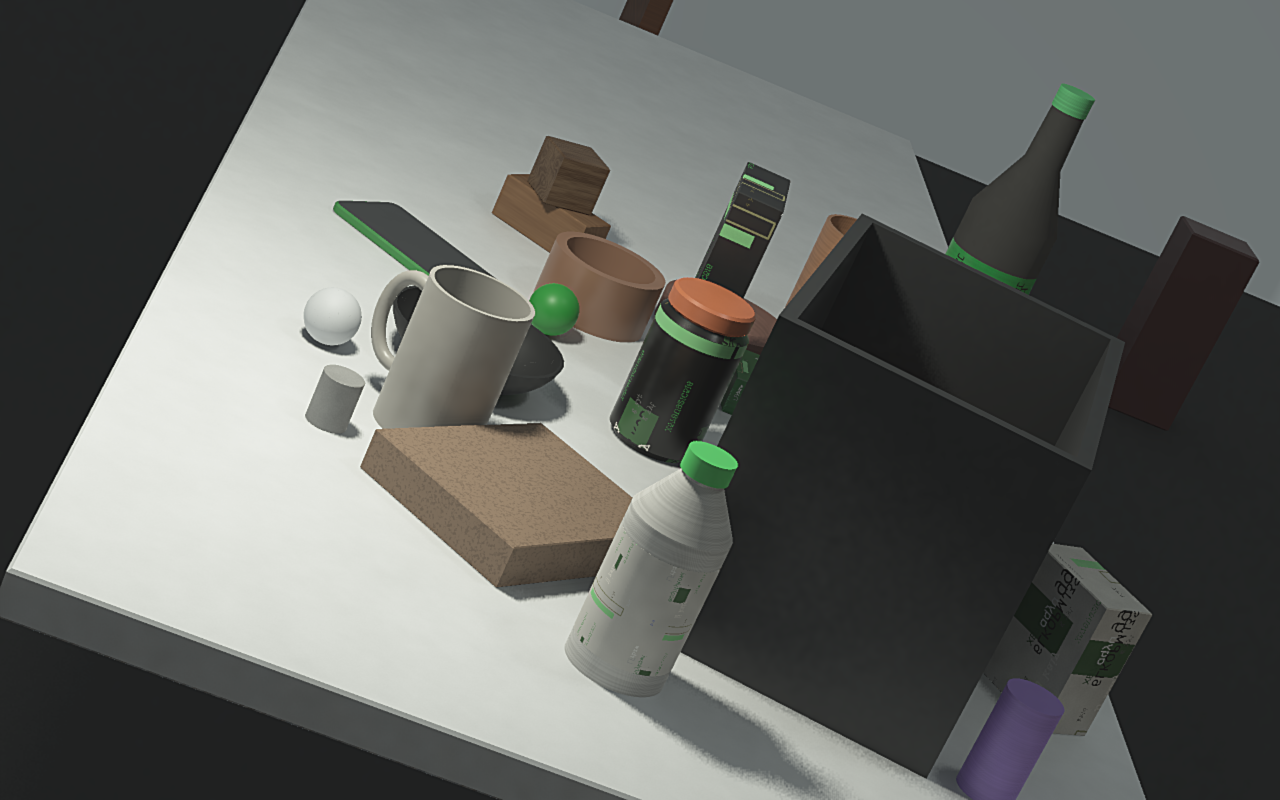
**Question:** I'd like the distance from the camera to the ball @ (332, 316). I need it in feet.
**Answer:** 5.7

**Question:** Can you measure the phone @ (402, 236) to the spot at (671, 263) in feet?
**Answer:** 1.1

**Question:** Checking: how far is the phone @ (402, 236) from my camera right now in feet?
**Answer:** 6.5

